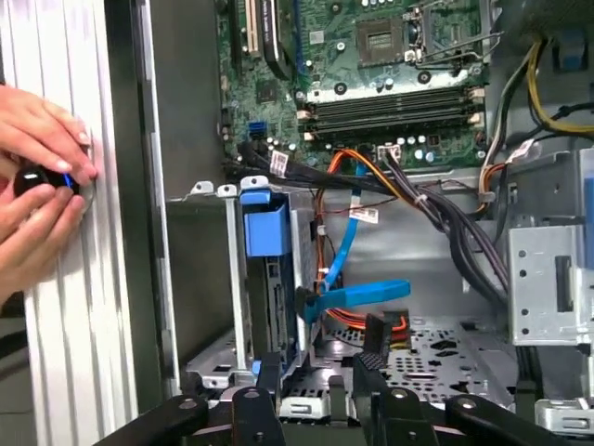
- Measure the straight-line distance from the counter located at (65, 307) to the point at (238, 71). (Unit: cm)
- 35.2 cm
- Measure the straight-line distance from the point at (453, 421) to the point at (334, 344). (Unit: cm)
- 19.3 cm
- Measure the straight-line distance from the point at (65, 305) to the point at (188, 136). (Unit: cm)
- 30.8 cm
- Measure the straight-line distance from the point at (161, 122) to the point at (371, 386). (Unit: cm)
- 21.0 cm
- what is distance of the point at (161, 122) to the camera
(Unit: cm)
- 24.7 cm
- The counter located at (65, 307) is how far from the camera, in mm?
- 451 mm
